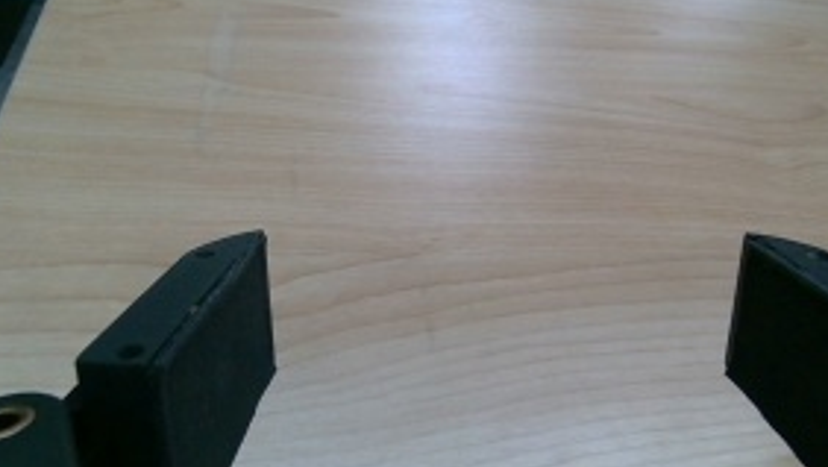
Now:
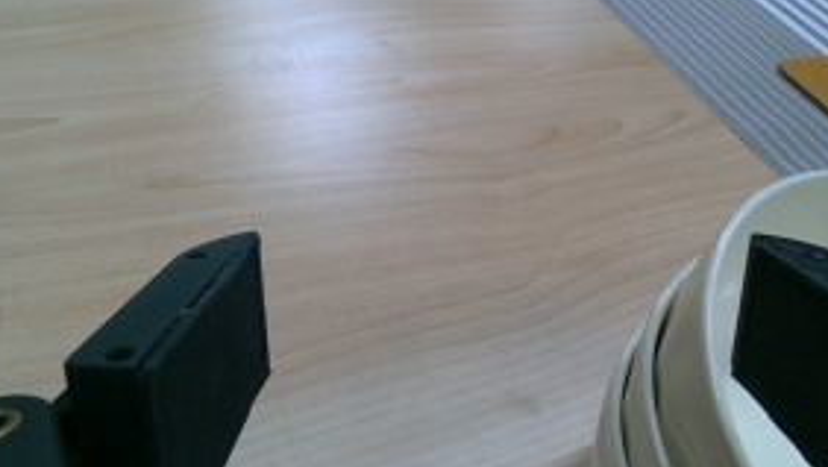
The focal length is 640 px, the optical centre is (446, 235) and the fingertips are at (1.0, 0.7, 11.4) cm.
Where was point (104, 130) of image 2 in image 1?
[380, 31]
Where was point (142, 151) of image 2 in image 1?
[416, 56]
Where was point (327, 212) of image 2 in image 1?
[593, 145]
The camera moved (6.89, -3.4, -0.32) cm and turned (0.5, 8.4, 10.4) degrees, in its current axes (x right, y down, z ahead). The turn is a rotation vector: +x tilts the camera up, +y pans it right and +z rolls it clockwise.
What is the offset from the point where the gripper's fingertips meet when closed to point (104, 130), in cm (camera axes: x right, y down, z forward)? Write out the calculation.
In image 1: (380, 31)
Lens distortion: small
Corrected for the turn = (380, 31) rotated by (-0.5, -8.4, -10.4) degrees = (247, 55)
Disparity in x = 247 − 104 = 143 px
Pixels from centre = 247 − 446 = -199 px
Depth = (focal length × move right − pixels from centre × move ahead) ÷ disparity = (640 × 6.89 − (-199) × (-0.32)) ÷ 143 = (4409.6 − 63.68) ÷ 143 = 4345.92 ÷ 143 = 30.4 cm
Right of the camera ≈ -16.4 cm
Down from the camera ≈ -5.0 cm
Offset = (right, down, depth) − fingertips = (-16.4, -5.0, 30.4) − (1.0, 0.7, 11.4) = (-17.4, -5.7, 19.0) cm
If I closed now, would that point be between the fingertips? no
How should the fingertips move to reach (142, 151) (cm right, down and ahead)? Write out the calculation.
In image 1: (416, 56)
Lens distortion: small
Corrected for the turn = (416, 56) rotated by (-0.5, -8.4, -10.4) degrees = (289, 75)
Disparity in x = 289 − 142 = 147 px
Pixels from centre = 289 − 446 = -157 px
Depth = (focal length × move right − pixels from centre × move ahead) ÷ disparity = (640 × 6.89 − (-157) × (-0.32)) ÷ 147 = (4409.6 − 50.24) ÷ 147 = 4359.36 ÷ 147 = 29.7 cm
Right of the camera = (x − centre x) × depth ÷ focal length = (142 − 446) × 29.7 ÷ 640 = -14.1 cm
Down from the camera = (y − centre y) × depth ÷ focal length = (151 − 235) × 29.7 ÷ 640 = -3.9 cm
Offset = (right, down, depth) − fingertips = (-14.1, -3.9, 29.7) − (1.0, 0.7, 11.4) = (-15.1, -4.6, 18.3) cm
If I closed now, would that point be between the fingertips? no
